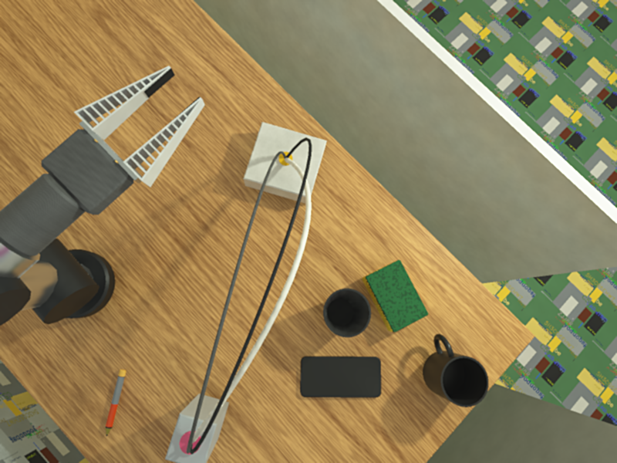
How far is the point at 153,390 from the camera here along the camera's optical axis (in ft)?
2.40

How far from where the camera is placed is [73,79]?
0.82 m

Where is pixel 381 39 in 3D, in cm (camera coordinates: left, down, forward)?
(-14.1, -37.1, 82.4)

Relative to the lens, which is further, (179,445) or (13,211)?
(179,445)

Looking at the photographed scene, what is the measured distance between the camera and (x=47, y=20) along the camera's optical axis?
2.765 feet

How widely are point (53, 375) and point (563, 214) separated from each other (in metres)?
0.95

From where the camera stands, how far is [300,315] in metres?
0.77

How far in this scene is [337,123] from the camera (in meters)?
1.26

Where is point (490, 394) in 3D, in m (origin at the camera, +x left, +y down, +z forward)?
(-0.548, 0.493, 1.284)

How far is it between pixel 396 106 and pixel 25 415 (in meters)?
1.03

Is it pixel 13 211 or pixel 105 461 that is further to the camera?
pixel 105 461

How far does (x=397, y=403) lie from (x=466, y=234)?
56.0cm

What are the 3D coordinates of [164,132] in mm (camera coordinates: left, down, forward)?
(168, -115, 495)

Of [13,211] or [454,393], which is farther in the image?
[454,393]

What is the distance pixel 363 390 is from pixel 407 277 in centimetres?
21.2

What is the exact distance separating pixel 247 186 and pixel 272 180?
65 millimetres

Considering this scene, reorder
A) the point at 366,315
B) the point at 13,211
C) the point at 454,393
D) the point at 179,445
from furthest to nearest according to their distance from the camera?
the point at 454,393, the point at 366,315, the point at 179,445, the point at 13,211

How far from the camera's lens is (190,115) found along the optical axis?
19.56 inches

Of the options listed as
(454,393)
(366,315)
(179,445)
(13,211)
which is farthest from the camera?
(454,393)

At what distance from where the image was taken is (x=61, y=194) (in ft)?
1.51

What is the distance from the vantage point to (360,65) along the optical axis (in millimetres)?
945

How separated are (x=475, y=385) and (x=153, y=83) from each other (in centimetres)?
67.1

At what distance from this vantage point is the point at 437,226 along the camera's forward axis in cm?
125.3
